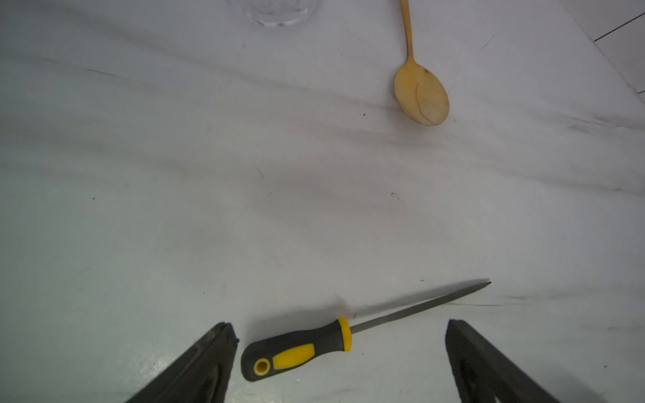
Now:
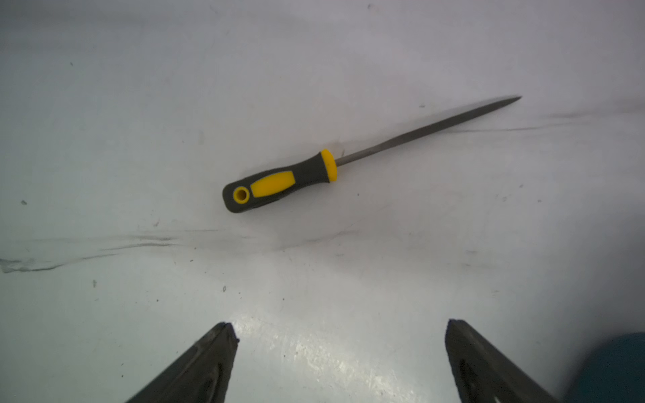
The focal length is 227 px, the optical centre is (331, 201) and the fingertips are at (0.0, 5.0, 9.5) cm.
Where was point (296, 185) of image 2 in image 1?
[315, 356]
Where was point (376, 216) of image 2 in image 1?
[376, 374]
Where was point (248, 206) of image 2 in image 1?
[266, 376]
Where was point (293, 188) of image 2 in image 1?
[311, 358]
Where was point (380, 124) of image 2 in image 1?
[388, 294]
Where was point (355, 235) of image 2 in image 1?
[355, 392]
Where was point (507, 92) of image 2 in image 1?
[482, 275]
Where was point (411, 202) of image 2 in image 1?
[405, 363]
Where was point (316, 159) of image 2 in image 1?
[334, 328]
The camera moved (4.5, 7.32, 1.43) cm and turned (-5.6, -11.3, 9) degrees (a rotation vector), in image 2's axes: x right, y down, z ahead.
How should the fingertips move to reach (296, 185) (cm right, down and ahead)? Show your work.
Same point in image 1: (315, 356)
Lens distortion: small, but non-square pixels can throw off triangulation
Estimated depth ~ 11.4 cm
Right of the camera = (x - centre x) * depth / focal length = (296 - 331) * 11.4 / 227 = -1.8 cm
Down from the camera = (y - centre y) * depth / focal length = (185 - 201) * 11.4 / 227 = -0.8 cm
From the fingertips = (right, down, depth) - fingertips = (-1.8, -0.8, 11.4) - (0.0, 5.0, 9.5) = (-1.8, -5.8, 1.9) cm
If I closed now, would that point be between the fingertips? no
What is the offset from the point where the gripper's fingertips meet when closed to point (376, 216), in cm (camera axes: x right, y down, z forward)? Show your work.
Same point in image 1: (376, 374)
Lens distortion: small
With the camera's turn undone = (376, 374) rotated by (5.6, 11.3, -9) degrees = (446, 339)
Shift in y = 339 - 216 = 123 px
Pixels from centre = 339 - 201 = 138 px
Depth = (focal length * move down - pixels from centre * move ahead) / shift = (227 * 7.32 - 138 * 1.43) / 123 = (1661.64 - 197.34) / 123 = 1464.3 / 123 = 11.9 cm
Right of the camera = (x - centre x) * depth / focal length = (376 - 331) * 11.9 / 227 = 2.4 cm
Down from the camera = (y - centre y) * depth / focal length = (216 - 201) * 11.9 / 227 = 0.8 cm
From the fingertips = (right, down, depth) - fingertips = (2.4, 0.8, 11.9) - (0.0, 5.0, 9.5) = (2.4, -4.2, 2.4) cm
If I closed now, would that point be between the fingertips? no
